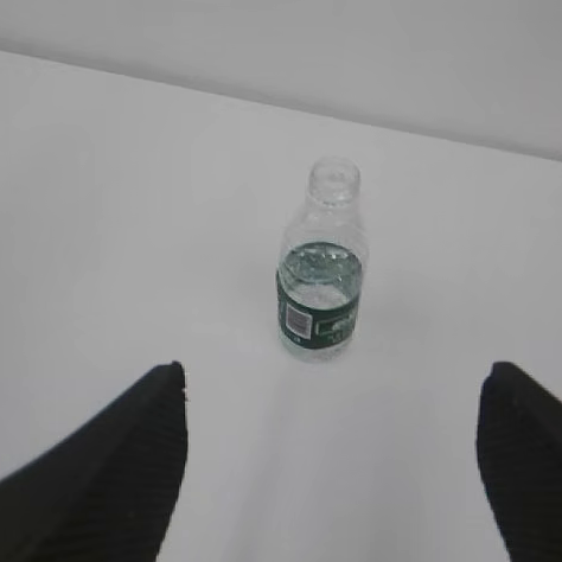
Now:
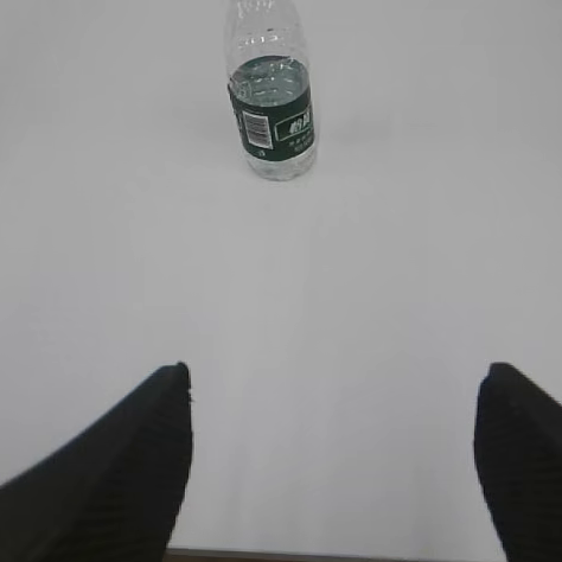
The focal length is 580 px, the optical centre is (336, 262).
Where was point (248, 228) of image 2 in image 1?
[267, 417]
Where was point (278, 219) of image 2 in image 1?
[300, 412]
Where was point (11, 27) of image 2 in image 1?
[66, 119]
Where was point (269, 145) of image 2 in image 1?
[307, 336]
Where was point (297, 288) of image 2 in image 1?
[307, 510]
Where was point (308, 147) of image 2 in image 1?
[345, 338]
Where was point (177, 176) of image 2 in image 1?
[204, 335]
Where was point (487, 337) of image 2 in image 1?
out of view
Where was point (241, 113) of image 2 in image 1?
[285, 302]
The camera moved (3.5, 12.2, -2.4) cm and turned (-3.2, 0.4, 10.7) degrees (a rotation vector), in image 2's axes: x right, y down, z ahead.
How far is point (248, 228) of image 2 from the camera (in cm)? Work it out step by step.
Match in image 1: (267, 417)
Lens distortion: small
Corrected for the turn = (267, 417) rotated by (3.2, -0.4, -10.7) degrees = (290, 393)
Parallax in y = 393 − 228 = 165 px
Pixels from centre = 393 − 262 = 131 px
Depth = (focal length × move down − pixels from centre × move ahead) ÷ parallax = (580 × 12.2 − 131 × (-2.4)) ÷ 165 = (7076 − (-314.4)) ÷ 165 = 7390.4 ÷ 165 = 44.8 cm
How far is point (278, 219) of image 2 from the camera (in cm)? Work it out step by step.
Match in image 1: (300, 412)
Lens distortion: small
Corrected for the turn = (300, 412) rotated by (3.2, -0.4, -10.7) degrees = (322, 382)
Parallax in y = 382 − 219 = 163 px
Pixels from centre = 382 − 262 = 120 px
Depth = (focal length × move down − pixels from centre × move ahead) ÷ parallax = (580 × 12.2 − 120 × (-2.4)) ÷ 163 = (7076 − (-288)) ÷ 163 = 7364 ÷ 163 = 45.2 cm
